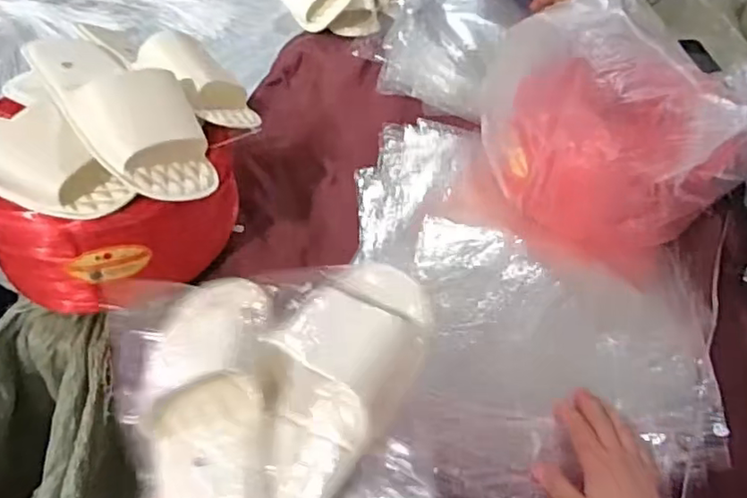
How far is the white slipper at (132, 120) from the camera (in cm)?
55.7
